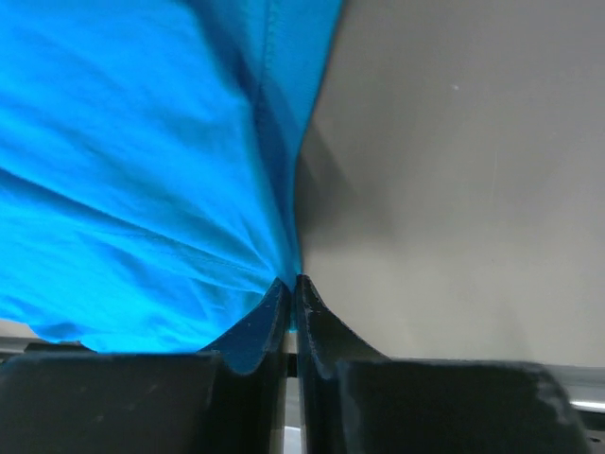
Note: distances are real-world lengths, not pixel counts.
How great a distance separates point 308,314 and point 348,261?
0.210ft

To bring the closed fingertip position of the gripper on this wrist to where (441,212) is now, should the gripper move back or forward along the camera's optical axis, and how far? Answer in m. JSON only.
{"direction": "back", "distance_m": 0.023}

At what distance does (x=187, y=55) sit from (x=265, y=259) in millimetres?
83

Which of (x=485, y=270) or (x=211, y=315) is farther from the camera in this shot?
(x=211, y=315)

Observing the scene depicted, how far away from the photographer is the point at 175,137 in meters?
0.127

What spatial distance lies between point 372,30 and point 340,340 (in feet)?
0.243

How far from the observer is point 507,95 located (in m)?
0.092

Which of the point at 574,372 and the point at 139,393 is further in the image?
the point at 574,372

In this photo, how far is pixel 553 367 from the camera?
18.1 cm

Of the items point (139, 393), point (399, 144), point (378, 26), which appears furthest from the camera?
point (399, 144)

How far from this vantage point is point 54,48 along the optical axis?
116mm

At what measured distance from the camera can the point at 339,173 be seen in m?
0.125

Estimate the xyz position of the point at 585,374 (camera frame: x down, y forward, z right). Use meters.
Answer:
(0.070, 0.178, 0.137)

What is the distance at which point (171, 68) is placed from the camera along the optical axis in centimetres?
11.0

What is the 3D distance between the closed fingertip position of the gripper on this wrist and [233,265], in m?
0.034

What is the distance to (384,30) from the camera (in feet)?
0.290

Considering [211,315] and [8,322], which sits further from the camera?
[8,322]

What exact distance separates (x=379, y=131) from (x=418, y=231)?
0.044m

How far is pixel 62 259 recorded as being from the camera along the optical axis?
225 mm

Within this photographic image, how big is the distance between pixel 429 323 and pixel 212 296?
0.363 ft

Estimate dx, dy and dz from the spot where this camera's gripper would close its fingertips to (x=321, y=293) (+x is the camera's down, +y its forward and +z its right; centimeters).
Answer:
(1.1, 3.6, 1.3)

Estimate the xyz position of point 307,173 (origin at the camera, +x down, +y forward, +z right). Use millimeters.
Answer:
(-20, 129, 2)

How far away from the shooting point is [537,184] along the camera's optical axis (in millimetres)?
109

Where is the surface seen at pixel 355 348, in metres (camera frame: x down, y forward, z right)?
(0.025, 0.078, 0.011)

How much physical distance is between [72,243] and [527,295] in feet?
0.744

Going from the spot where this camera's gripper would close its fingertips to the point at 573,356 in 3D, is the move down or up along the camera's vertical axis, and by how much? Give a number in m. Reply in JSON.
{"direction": "down", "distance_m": 0.038}

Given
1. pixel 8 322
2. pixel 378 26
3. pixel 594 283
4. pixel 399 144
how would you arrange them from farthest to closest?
pixel 8 322 > pixel 594 283 > pixel 399 144 > pixel 378 26
